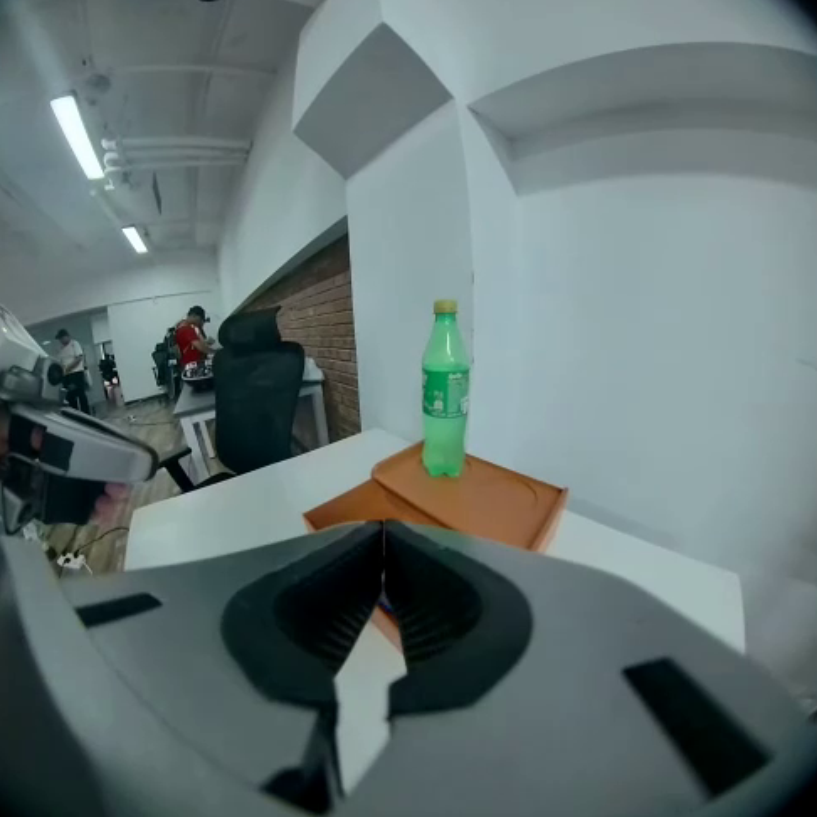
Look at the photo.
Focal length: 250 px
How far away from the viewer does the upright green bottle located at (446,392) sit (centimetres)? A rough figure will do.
about 30cm
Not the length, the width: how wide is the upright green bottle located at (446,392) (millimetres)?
about 56mm
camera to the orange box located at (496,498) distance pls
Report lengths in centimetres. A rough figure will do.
about 30cm
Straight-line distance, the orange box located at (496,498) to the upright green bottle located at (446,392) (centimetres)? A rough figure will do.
about 15cm
